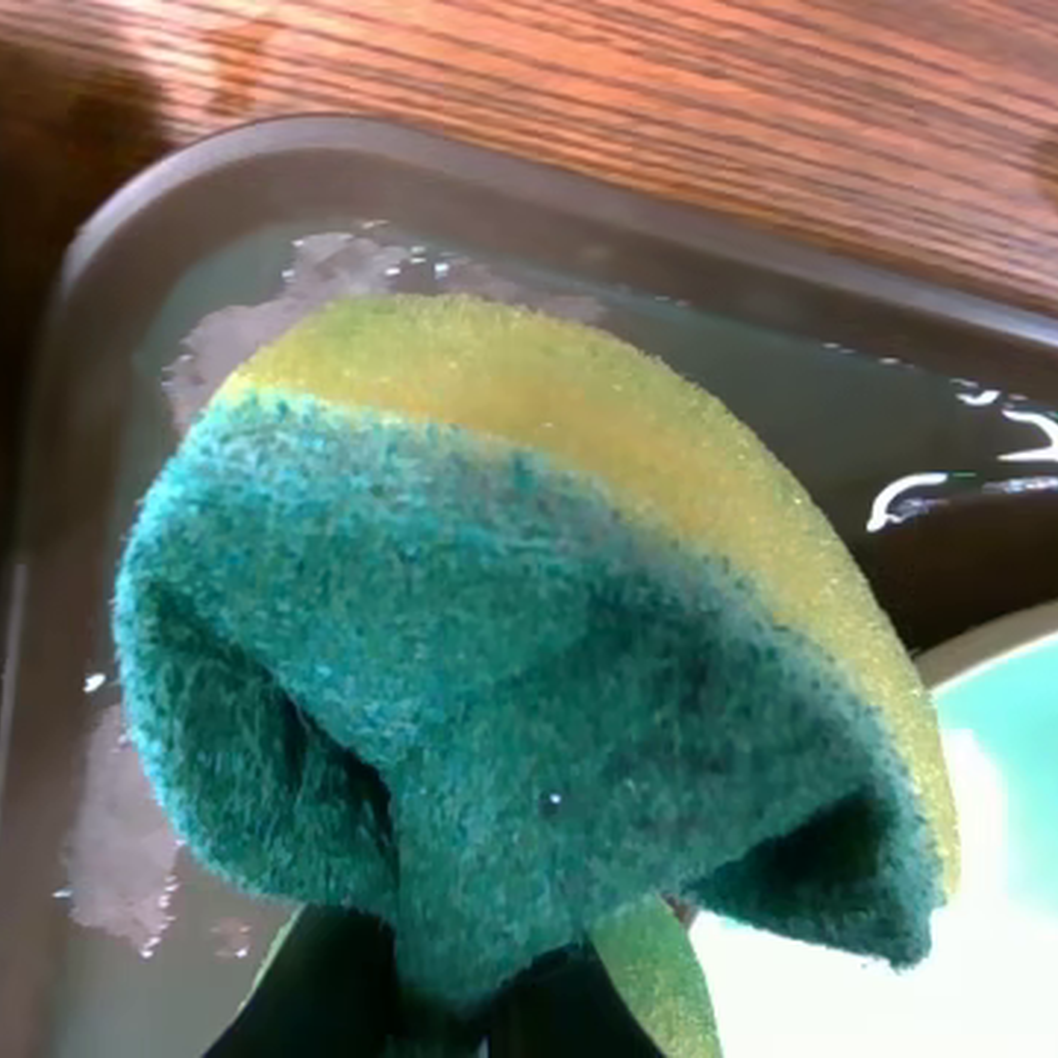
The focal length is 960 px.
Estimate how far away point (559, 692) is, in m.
0.067
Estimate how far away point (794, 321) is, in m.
0.157
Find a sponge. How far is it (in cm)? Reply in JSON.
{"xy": [524, 700], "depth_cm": 6.8}
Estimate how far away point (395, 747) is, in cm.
7.3
